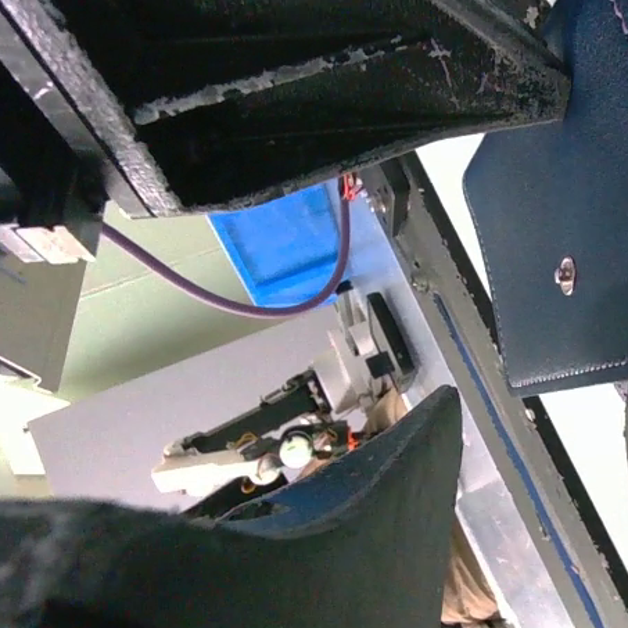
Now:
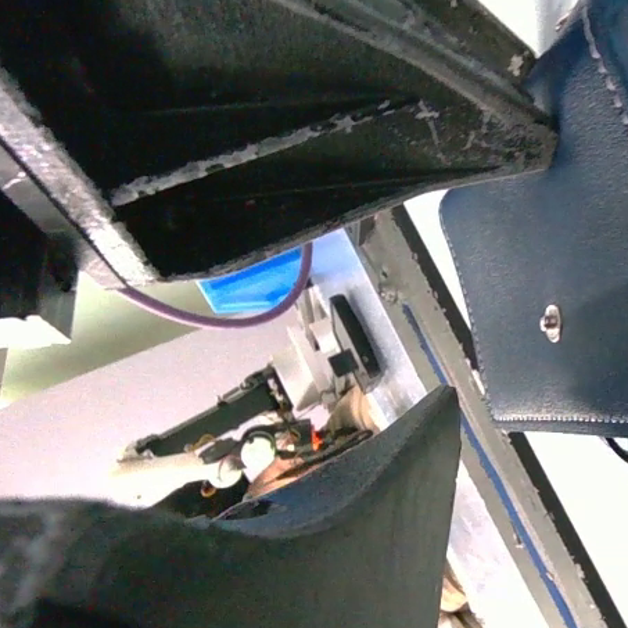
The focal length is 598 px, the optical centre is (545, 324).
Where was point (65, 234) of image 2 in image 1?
[92, 153]
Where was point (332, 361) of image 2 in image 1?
[369, 362]
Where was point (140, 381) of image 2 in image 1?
[190, 385]
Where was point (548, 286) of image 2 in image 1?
[563, 239]
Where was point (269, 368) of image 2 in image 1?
[310, 371]
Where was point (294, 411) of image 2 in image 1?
[333, 413]
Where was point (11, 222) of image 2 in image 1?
[43, 136]
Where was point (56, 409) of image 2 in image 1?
[112, 410]
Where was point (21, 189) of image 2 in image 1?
[50, 100]
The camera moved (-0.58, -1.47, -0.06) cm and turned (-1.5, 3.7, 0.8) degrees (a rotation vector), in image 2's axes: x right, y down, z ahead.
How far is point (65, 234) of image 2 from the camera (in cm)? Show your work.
Match in image 1: (92, 153)
Lens distortion: too large to triangulate
Estimated depth ≈ 8.7 cm
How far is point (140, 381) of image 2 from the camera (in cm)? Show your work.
Match in image 1: (190, 385)
Lens distortion: small
Without the rotation = (190, 385) rotated by (1.5, -3.7, -0.8) degrees = (137, 377)
Parallax in y = 377 − 381 = -4 px, too small to triangulate
Estimated depth ≈ 173.5 cm
